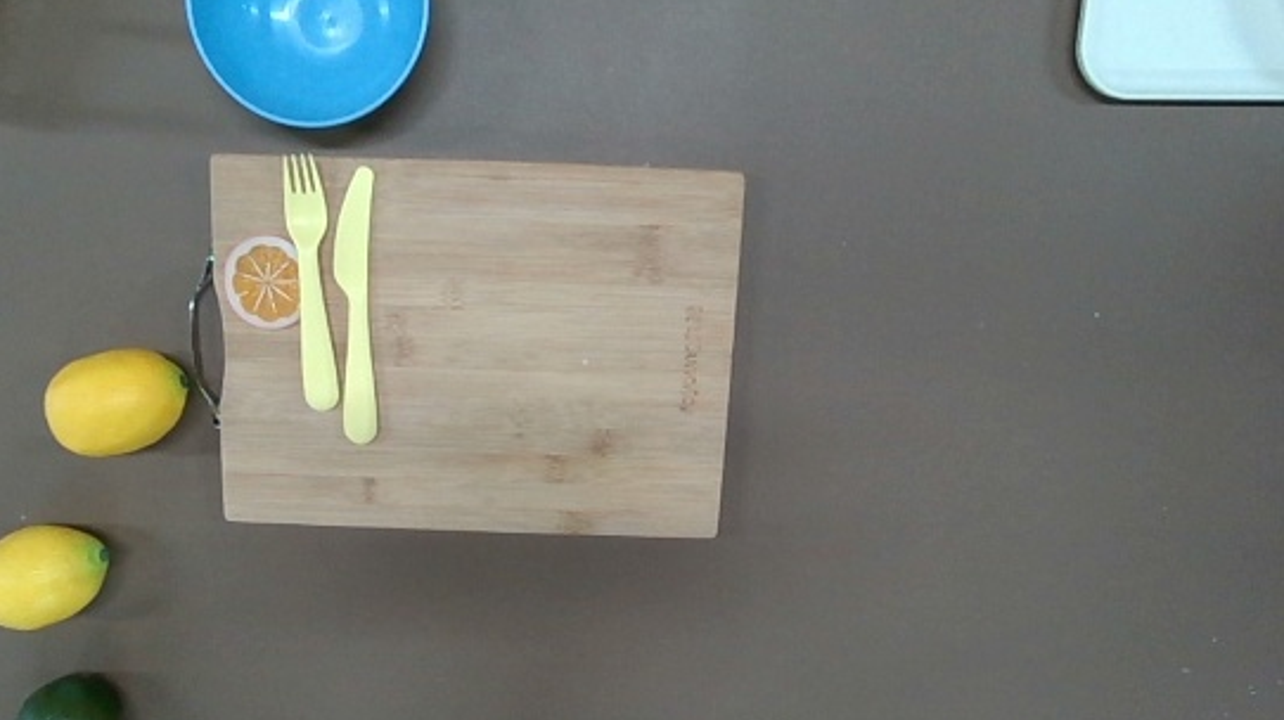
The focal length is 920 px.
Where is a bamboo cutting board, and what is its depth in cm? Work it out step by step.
Position in the image: (555, 304)
Edges: (226, 337), (730, 355)
Size in the image = √((730 − 226)² + (355 − 337)²) = 504 px
Actual size ≈ 32.2 cm
Depth = focal length × actual size / size in the image = 920 × 32.2 / 504 = 58.8 cm
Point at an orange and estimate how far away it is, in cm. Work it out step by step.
Position in the image: (259, 268)
Edges: (260, 238), (260, 328)
Size in the image = 328 − 238 = 90 px
Actual size ≈ 5.6 cm
Depth = focal length × actual size / size in the image = 920 × 5.6 / 90 = 57.2 cm
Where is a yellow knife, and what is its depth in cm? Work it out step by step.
Position in the image: (361, 401)
Edges: (353, 176), (358, 444)
Size in the image = √((358 − 353)² + (444 − 176)²) = 268 px
Actual size ≈ 16.9 cm
Depth = focal length × actual size / size in the image = 920 × 16.9 / 268 = 58.0 cm
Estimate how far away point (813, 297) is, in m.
0.591
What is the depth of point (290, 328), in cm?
58.3
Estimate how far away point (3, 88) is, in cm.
56.4
